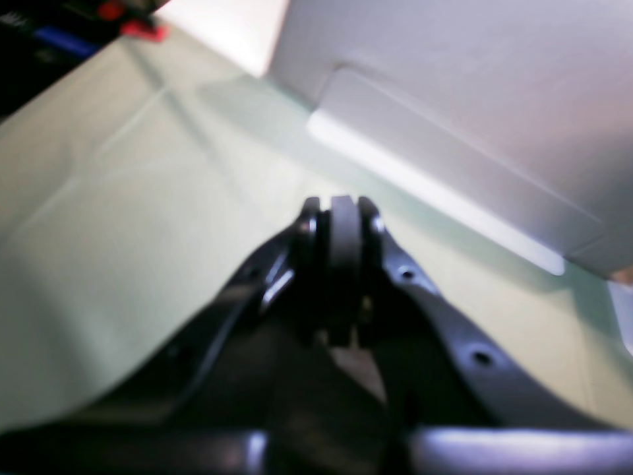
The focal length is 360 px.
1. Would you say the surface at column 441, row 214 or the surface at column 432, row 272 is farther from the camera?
the surface at column 441, row 214
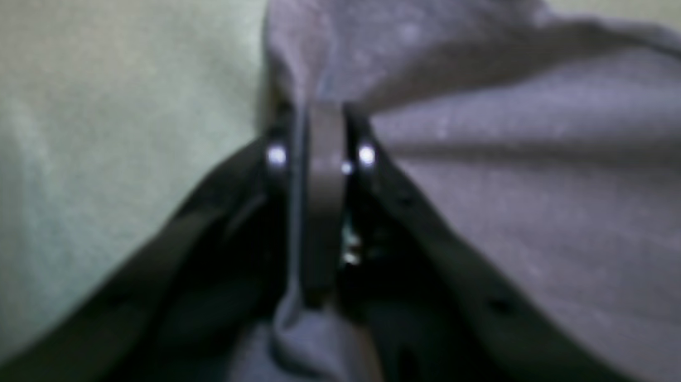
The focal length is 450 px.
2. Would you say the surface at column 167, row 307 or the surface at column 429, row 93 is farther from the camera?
the surface at column 429, row 93
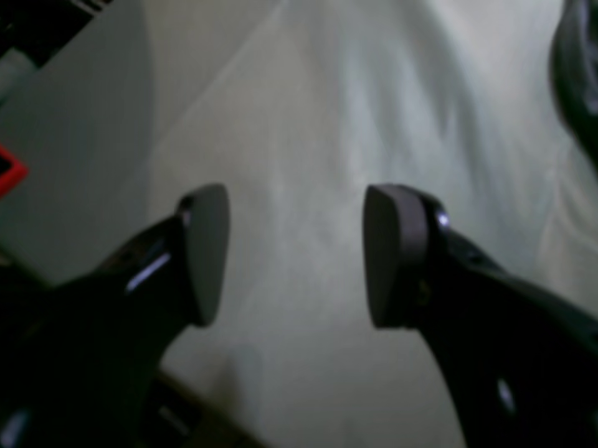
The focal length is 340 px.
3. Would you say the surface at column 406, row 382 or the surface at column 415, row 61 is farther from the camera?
the surface at column 415, row 61
